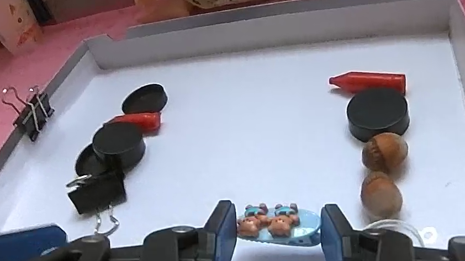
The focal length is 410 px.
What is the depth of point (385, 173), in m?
0.19
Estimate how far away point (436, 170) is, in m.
0.19
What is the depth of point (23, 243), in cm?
17.8
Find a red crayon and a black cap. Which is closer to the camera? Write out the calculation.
Red crayon: at (369, 81), depth: about 23.3 cm
Black cap: at (378, 115), depth: about 21.0 cm
Depths: 21.0 < 23.3
Closer to the camera: black cap
